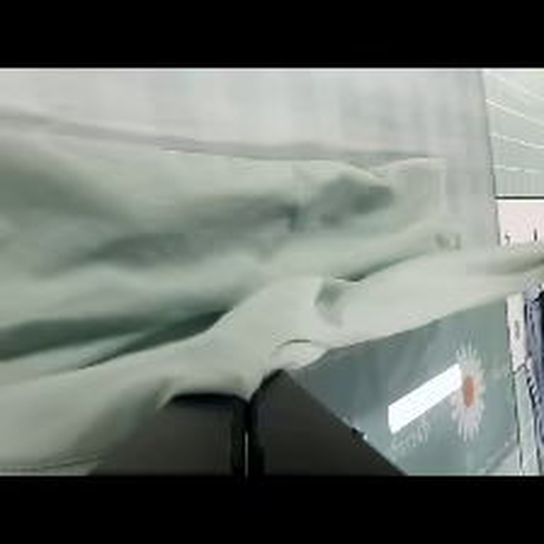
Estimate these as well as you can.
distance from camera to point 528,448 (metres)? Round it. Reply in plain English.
Point 528,448 is at a depth of 0.93 metres.
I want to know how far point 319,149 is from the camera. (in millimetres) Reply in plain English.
The camera sees point 319,149 at a depth of 519 millimetres.
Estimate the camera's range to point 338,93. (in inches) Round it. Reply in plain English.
The camera is separated from point 338,93 by 22 inches.
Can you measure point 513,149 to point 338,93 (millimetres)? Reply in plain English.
The 3D distance between point 513,149 and point 338,93 comes to 519 millimetres.
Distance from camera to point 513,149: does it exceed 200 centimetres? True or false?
false
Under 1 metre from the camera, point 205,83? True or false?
true
